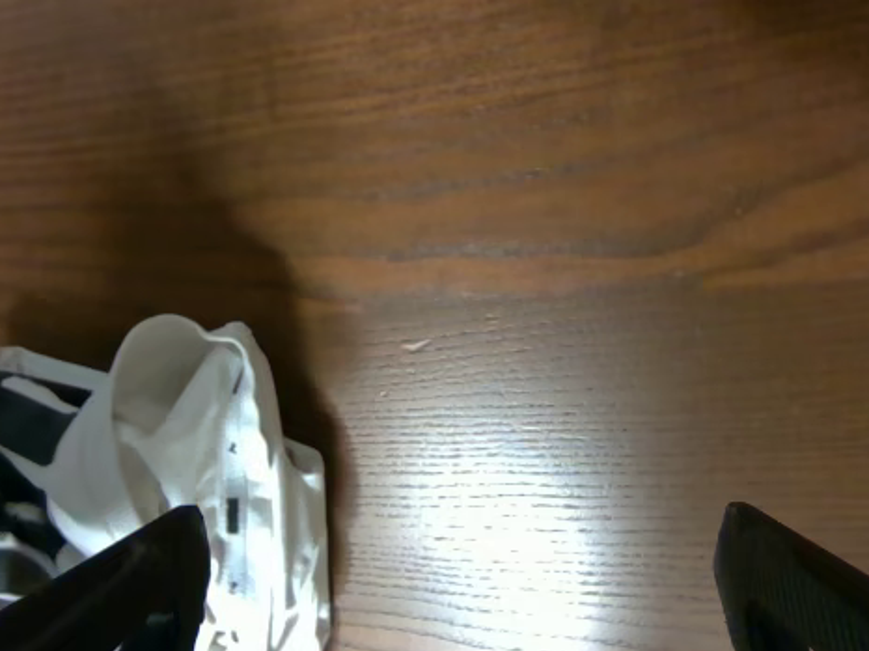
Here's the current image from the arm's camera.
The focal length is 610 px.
1. How far ahead of your fingertips is the cloth at pixel column 97, row 448, counting only the way the gripper faces? Use a full sentence.
The forward offset of the cloth at pixel column 97, row 448 from the gripper's fingertips along the gripper's pointing direction is 109 mm.
2. Which way to the cloth at pixel column 97, row 448 from the tool tip, left or right? Use a full sentence.
With respect to the fingers, the cloth at pixel column 97, row 448 is located on the left.
